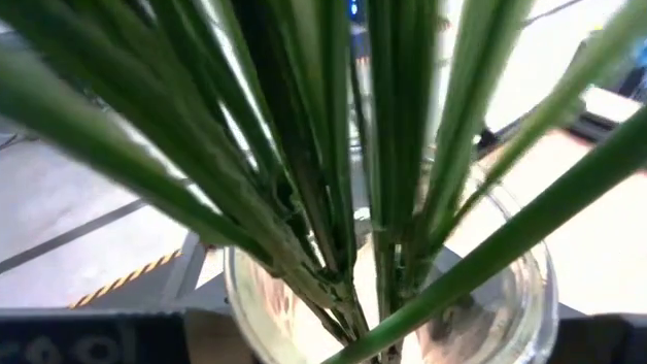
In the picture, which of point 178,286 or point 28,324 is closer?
point 28,324

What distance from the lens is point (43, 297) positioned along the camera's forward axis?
4.625ft

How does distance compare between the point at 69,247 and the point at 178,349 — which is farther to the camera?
the point at 69,247

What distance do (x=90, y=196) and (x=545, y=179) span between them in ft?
6.907

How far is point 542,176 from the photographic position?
54.5 centimetres

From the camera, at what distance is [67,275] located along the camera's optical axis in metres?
1.476

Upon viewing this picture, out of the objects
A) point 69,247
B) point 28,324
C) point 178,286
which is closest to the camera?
point 28,324

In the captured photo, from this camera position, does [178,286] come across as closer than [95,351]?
No

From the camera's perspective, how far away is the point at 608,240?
0.445 m

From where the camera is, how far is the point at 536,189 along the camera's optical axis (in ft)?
1.719

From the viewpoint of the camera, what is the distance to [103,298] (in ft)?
4.528

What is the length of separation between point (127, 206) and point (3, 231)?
59.9 cm

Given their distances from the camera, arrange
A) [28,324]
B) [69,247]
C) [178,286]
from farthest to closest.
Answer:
1. [69,247]
2. [178,286]
3. [28,324]

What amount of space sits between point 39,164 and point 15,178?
0.143 m

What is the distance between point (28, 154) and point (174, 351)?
285.8cm

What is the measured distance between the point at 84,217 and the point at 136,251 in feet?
1.390

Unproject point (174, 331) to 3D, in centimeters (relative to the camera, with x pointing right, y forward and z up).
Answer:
(-1.7, 3.8, -1.7)

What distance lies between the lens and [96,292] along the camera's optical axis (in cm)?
140.8

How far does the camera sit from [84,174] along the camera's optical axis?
1974mm

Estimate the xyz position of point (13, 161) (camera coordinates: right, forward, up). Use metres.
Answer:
(-1.971, 2.109, 0.131)

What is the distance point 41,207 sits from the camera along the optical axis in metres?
1.793

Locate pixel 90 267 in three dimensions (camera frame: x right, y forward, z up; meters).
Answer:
(-1.062, 1.502, -0.389)

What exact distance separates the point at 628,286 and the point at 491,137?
1.001ft
